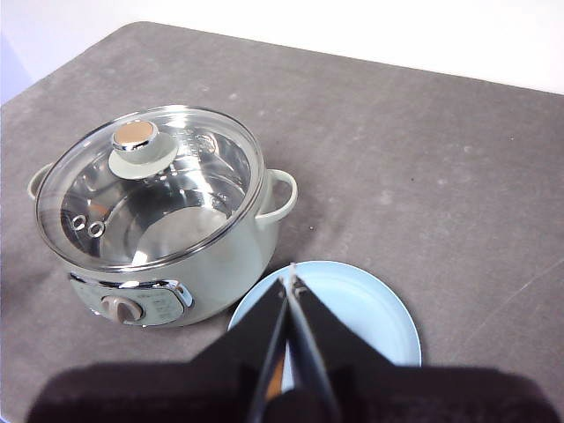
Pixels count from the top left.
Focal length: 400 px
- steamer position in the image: column 224, row 259
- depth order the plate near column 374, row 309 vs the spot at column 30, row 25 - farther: The spot at column 30, row 25.
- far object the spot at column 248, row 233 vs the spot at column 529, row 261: The spot at column 529, row 261.
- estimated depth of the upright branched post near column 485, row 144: Upright branched post not visible.
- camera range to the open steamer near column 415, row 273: Not in this picture.
